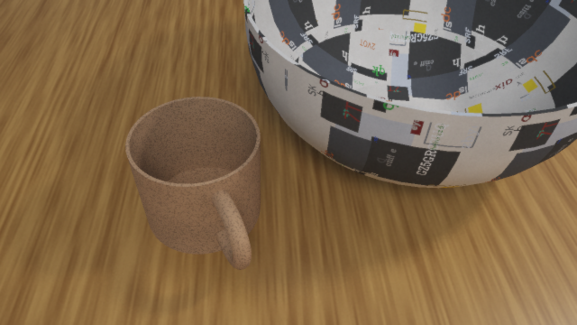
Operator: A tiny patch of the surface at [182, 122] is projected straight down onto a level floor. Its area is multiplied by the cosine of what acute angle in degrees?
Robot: 89 deg.
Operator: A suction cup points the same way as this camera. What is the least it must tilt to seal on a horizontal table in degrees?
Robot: 45 deg.
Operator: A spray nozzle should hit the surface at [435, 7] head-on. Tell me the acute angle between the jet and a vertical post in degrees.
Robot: 65 deg.
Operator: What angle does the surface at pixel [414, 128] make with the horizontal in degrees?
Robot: 89 deg.
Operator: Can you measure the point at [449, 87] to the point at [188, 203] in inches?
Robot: 10 inches.
